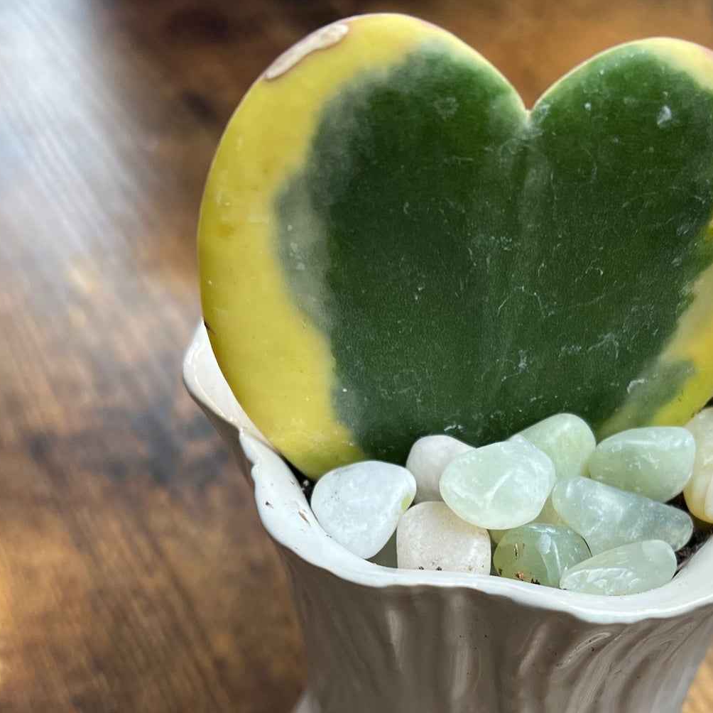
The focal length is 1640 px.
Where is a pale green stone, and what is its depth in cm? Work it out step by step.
Position in the image: (617, 515)
Edges: (552, 499), (692, 533)
Apparent span = √((692 - 552)² + (533 - 499)²) = 144 px
Physical span ≈ 1.8 cm
Distance from the camera = focal length · physical span / apparent span = 1640 · 1.8 / 144 = 20.5 cm
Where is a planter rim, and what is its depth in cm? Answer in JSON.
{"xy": [691, 589], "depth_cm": 18.9}
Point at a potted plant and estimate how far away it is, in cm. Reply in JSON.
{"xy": [307, 368], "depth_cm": 20.7}
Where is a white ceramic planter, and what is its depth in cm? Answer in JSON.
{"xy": [513, 660], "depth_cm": 19.7}
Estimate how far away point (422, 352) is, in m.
0.211
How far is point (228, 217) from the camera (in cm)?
19.4
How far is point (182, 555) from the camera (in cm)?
27.7
